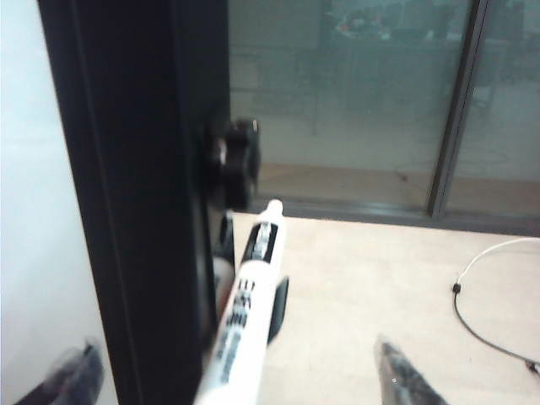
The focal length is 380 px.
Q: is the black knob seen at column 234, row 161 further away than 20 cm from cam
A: nope
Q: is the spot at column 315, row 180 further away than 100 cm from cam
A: yep
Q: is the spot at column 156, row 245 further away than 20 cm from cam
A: nope
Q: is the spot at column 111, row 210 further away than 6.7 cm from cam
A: yep
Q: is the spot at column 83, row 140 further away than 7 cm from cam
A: yep
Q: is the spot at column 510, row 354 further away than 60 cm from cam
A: yep
